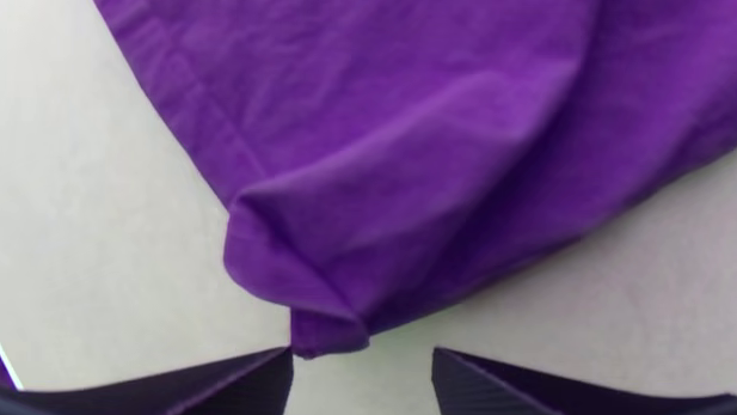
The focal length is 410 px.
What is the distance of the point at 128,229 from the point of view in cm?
16.6

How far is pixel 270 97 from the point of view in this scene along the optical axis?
0.13 m

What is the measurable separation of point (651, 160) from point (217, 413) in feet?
0.42

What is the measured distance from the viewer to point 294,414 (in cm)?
16.0

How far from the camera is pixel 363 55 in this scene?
4.83 inches

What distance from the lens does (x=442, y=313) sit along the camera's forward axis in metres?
0.14

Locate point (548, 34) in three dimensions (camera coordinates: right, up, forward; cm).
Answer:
(5.2, 5.1, 10.4)

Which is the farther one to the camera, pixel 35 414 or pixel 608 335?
pixel 608 335

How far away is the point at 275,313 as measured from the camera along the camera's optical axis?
6.01 inches

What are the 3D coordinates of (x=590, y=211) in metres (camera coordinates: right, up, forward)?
(0.065, 0.000, 0.109)

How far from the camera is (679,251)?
109 millimetres

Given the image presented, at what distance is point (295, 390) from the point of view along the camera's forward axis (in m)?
0.16

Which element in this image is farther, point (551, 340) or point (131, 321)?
point (131, 321)

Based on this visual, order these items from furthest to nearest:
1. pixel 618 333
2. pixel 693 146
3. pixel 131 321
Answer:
pixel 131 321 > pixel 618 333 > pixel 693 146

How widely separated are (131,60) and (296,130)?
0.08 meters

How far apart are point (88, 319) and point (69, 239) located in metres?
0.05

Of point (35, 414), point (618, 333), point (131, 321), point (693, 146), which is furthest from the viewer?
point (131, 321)

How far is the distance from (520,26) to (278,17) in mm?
77

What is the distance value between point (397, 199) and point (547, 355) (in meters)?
0.08

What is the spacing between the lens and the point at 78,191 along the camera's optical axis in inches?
6.82

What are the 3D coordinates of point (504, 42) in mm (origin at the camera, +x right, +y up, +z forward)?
(40, 49, 110)

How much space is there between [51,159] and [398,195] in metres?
0.20
